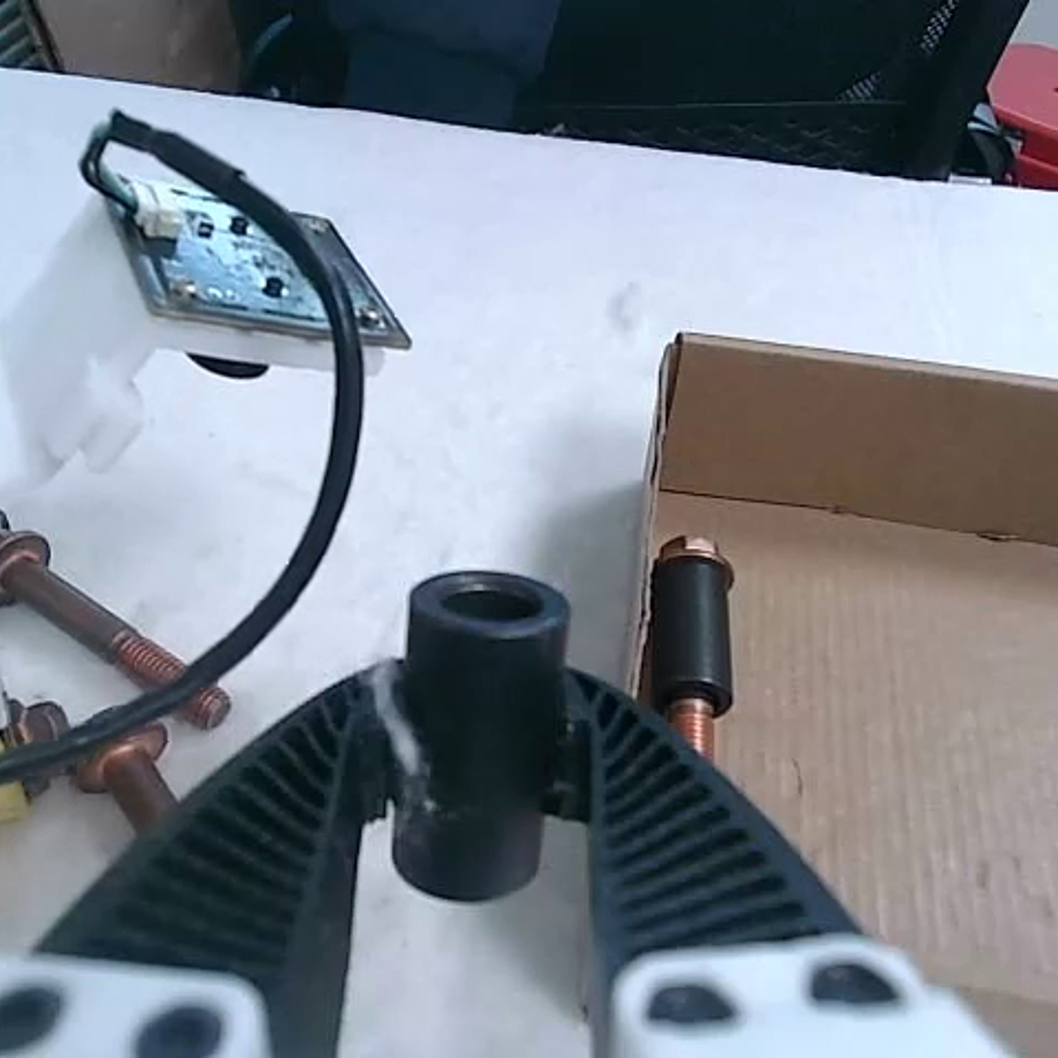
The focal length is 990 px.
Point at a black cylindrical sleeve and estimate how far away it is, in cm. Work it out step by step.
Pixel: (481, 629)
Edges: (468, 900), (490, 575)
Apparent size = √((490 - 468)² + (900 - 575)²) = 326 px
Actual size ≈ 4.1 cm
Depth = focal length · actual size / apparent size = 990 · 4.1 / 326 = 12.5 cm
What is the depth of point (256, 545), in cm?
30.7
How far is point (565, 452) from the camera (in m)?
0.346
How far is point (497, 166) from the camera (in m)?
0.491
